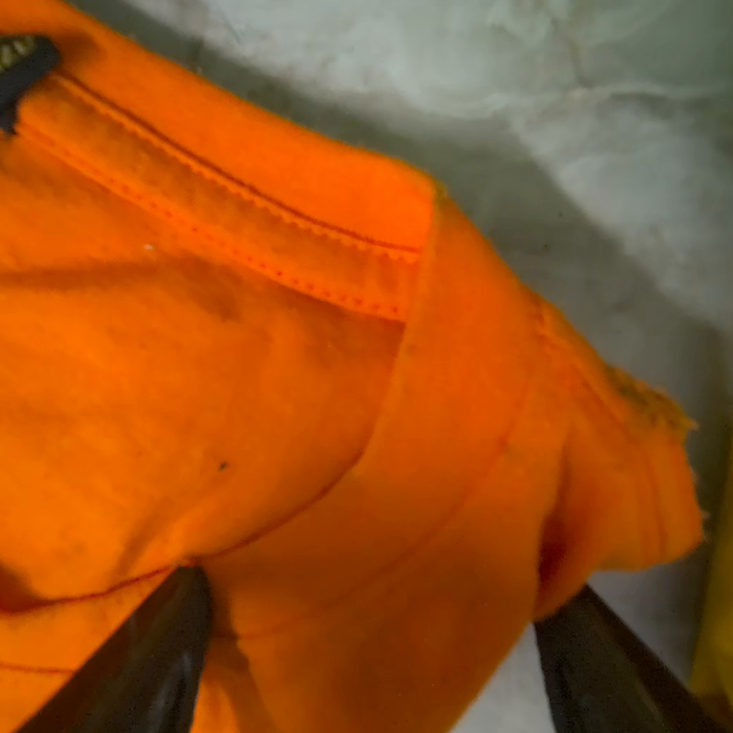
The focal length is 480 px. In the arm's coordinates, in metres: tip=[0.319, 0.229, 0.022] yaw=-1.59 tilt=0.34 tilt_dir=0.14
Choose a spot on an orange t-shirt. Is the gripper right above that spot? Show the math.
Orange t-shirt: pixel (182, 341)
Where the gripper would land: (377, 588)
Offset right in the image ~ -0.036 m
Offset up in the image ~ 0.047 m
Image right, in the arm's axes = (cos(yaw), sin(yaw)) = (cos(-1.59), sin(-1.59)) = (-0.019, -1.000)
Image up, in the arm's axes = (-sin(yaw), cos(yaw)) = (1.000, -0.019)
Move = offset right * image right + offset up * image up = -0.036 * (-0.019, -1.000) + 0.047 * (1.000, -0.019) = (0.048, 0.035) m
Target = tip + move = (0.319, 0.229) + (0.048, 0.035) = (0.367, 0.264) m
Length of the move = sqrt(0.048**2 + 0.035**2) = 0.059 m
Lined up (within 0.02 m)? 0.059 >= 0.02, so no
